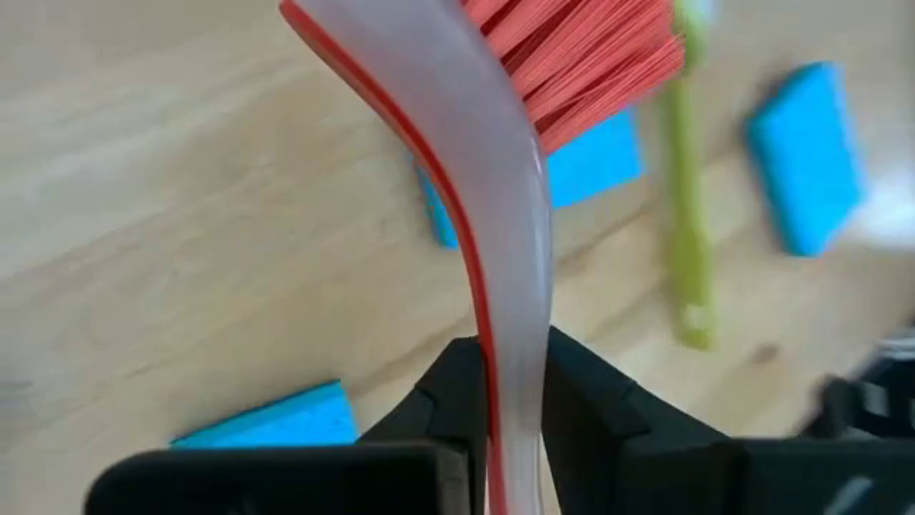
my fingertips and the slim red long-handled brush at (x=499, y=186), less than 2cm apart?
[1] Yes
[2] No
2

